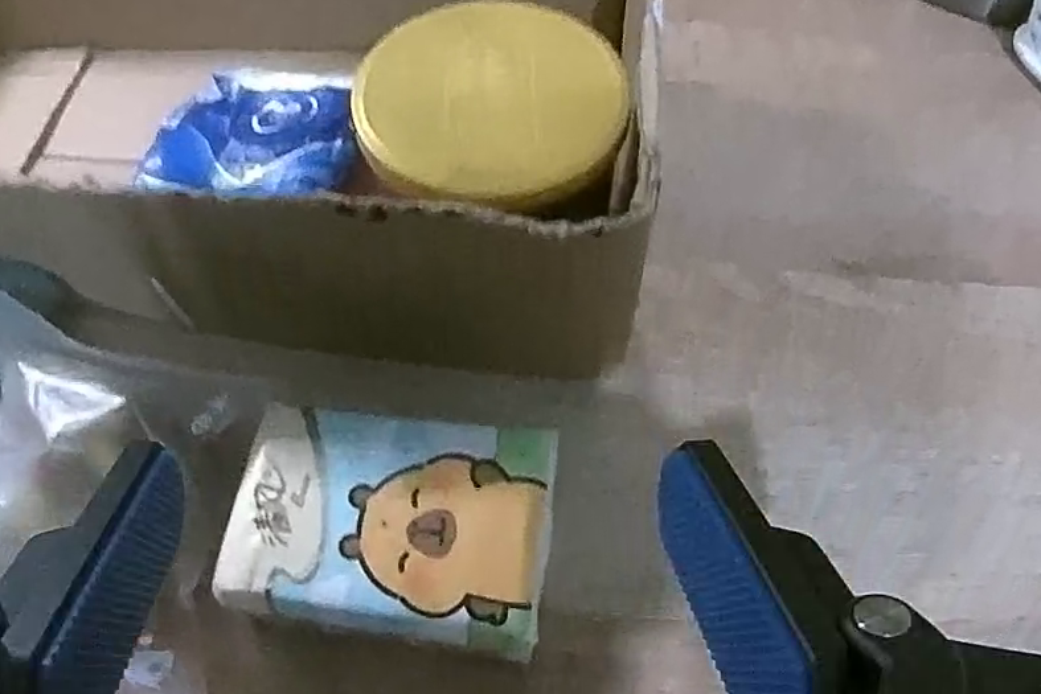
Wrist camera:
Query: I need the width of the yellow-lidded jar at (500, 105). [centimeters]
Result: around 5.6 centimeters
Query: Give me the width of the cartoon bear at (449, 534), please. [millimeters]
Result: around 35 millimeters
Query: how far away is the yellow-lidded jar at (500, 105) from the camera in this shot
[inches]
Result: around 6.2 inches
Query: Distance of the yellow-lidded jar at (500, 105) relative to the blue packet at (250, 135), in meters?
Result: around 0.096 meters
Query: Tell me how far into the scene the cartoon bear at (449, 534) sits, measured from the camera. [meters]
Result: around 0.147 meters
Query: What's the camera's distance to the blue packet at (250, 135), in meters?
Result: around 0.229 meters
